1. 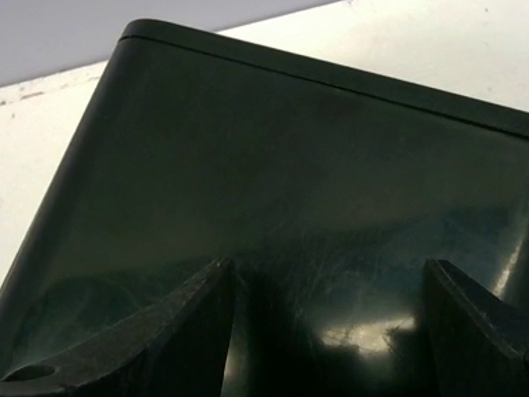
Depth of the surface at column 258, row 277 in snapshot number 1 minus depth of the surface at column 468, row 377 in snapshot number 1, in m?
0.065 meters.
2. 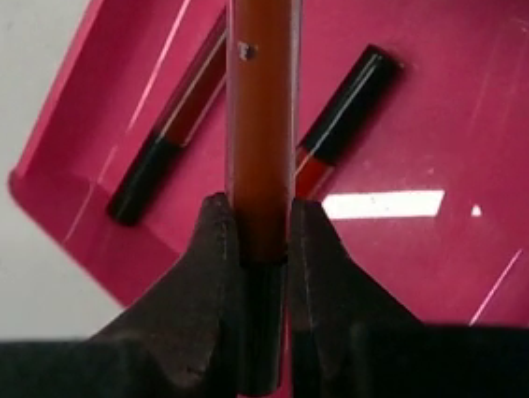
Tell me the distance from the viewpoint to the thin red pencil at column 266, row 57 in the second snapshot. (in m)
0.123 meters, roughly.
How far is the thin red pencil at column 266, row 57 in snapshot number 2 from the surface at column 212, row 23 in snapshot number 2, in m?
Somewhere around 0.132 meters.
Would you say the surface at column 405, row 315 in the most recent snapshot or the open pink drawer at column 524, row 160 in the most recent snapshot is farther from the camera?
Farther: the open pink drawer at column 524, row 160 in the most recent snapshot
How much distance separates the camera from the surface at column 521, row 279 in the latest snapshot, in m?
It's about 0.211 meters away.
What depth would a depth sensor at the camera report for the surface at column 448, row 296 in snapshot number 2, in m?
The depth is 0.222 meters.
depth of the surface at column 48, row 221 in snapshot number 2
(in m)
Its depth is about 0.251 meters.
